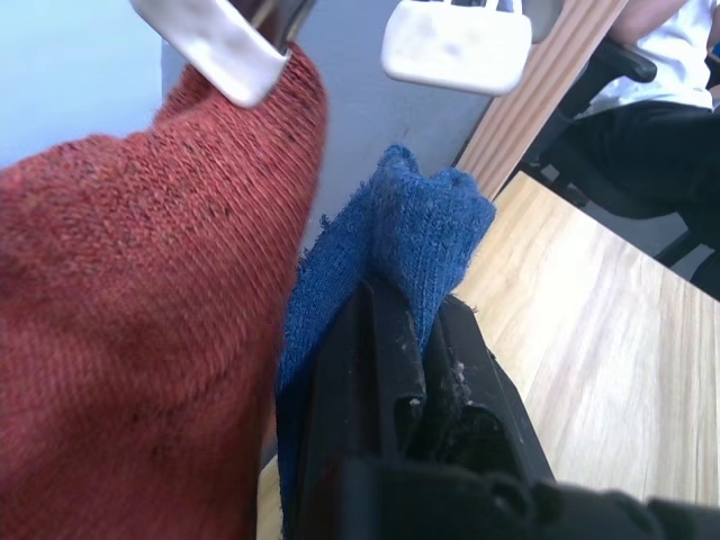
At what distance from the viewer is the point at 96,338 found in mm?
61

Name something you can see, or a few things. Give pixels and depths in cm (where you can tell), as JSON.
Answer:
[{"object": "blue sock", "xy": [405, 236], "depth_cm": 7.5}, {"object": "rust-red sock", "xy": [136, 316], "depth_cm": 6.1}, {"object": "seated person", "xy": [664, 79]}]

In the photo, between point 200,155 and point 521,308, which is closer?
point 200,155

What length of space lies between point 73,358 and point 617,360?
38.5cm

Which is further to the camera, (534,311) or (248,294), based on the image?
(534,311)

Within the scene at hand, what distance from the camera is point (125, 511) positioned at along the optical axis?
0.223 feet

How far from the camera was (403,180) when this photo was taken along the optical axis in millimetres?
78

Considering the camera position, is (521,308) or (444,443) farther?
(521,308)

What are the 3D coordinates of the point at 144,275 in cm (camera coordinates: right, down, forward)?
(-2.9, 0.1, 6.1)

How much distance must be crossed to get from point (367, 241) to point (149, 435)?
0.161ft

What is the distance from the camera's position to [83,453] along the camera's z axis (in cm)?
6.5

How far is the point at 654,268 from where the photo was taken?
0.423 metres

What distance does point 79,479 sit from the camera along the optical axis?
6.6 centimetres

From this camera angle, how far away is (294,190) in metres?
0.079

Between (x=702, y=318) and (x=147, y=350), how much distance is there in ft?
1.511

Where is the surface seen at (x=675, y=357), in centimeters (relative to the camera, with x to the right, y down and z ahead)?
(25.6, 7.1, 35.5)

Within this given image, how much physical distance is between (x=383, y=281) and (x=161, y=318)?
0.037 m

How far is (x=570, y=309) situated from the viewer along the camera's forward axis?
0.387 metres
